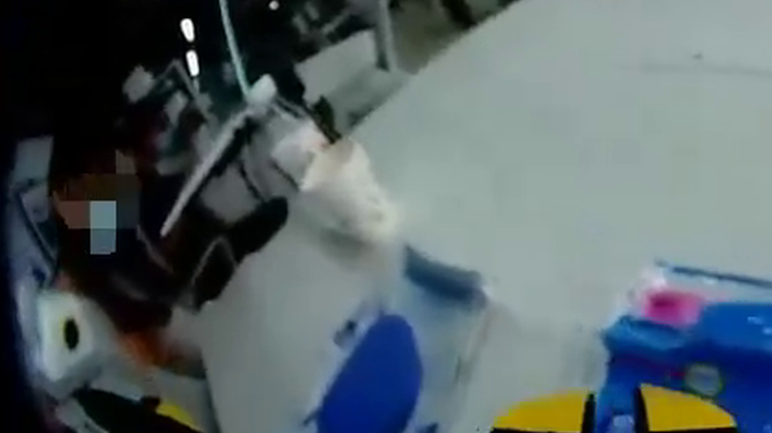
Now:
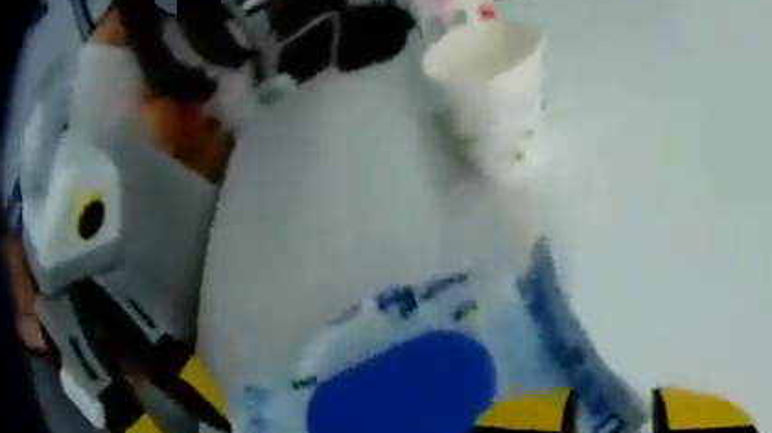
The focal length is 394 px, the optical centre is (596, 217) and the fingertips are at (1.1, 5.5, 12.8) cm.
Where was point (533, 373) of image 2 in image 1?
[436, 317]
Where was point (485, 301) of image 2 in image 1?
[393, 295]
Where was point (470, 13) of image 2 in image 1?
[316, 151]
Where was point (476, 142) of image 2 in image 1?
[351, 221]
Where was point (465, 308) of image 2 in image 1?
[383, 306]
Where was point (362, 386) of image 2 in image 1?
[344, 393]
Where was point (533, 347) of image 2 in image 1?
[431, 301]
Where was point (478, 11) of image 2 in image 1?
[319, 148]
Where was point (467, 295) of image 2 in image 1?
[380, 299]
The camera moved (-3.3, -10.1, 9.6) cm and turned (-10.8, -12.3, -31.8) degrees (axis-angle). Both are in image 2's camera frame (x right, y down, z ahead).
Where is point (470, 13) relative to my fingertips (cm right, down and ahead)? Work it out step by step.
Same point in image 1: (316, 151)
Lens distortion: too large to triangulate
Estimated depth ≈ 20.5 cm
Right of the camera ≈ -7.6 cm
Down from the camera ≈ -12.2 cm
From the fingertips = (right, down, depth) − fingertips = (-7.6, -12.2, 20.5) − (1.1, 5.5, 12.8) = (-8.7, -17.7, 7.7) cm
Between the fingers? no
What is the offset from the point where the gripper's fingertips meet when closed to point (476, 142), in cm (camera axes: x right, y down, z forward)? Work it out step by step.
Same point in image 1: (351, 221)
Lens distortion: too large to triangulate
Estimated depth ≈ 20.6 cm
Right of the camera ≈ -6.6 cm
Down from the camera ≈ -4.1 cm
From the fingertips = (right, down, depth) − fingertips = (-6.6, -4.1, 20.6) − (1.1, 5.5, 12.8) = (-7.7, -9.6, 7.8) cm
Between the fingers? no
